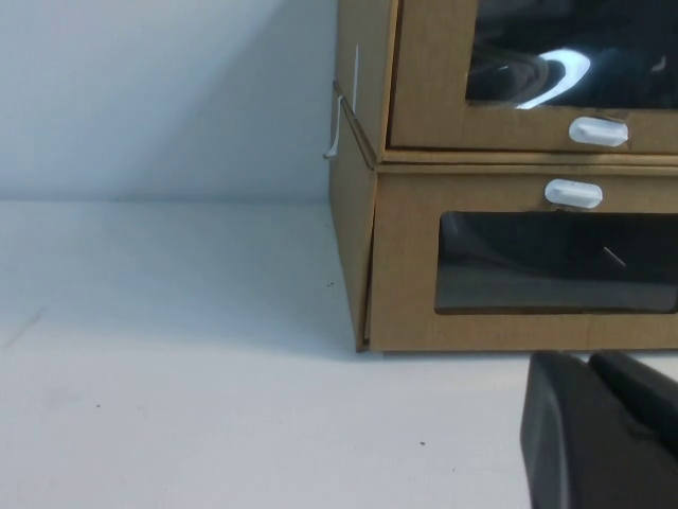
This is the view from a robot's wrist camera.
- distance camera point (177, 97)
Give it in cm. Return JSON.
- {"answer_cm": 67.7}
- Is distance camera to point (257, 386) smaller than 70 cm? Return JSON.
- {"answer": true}
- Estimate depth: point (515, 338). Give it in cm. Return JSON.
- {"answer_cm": 46.4}
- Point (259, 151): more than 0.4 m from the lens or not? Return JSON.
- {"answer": true}
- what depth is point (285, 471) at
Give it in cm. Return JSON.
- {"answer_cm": 35.9}
